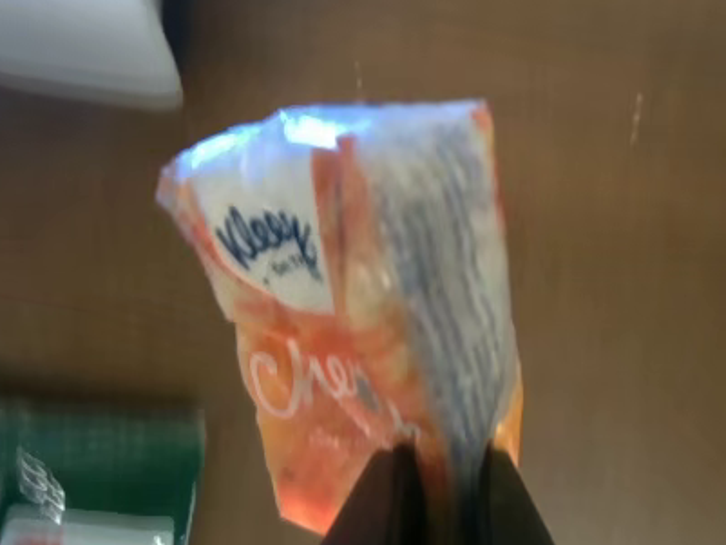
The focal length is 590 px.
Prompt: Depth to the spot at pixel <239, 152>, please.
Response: Roughly 8.8 cm from the viewpoint.

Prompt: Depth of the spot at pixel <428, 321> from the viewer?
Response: Looks like 7.9 cm.

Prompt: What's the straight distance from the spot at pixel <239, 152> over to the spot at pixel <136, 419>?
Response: approx 19.5 cm

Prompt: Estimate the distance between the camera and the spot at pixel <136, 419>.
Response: Approximately 25.1 cm.

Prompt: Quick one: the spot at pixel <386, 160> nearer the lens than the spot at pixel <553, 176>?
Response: yep

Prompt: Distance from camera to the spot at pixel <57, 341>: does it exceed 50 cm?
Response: nope

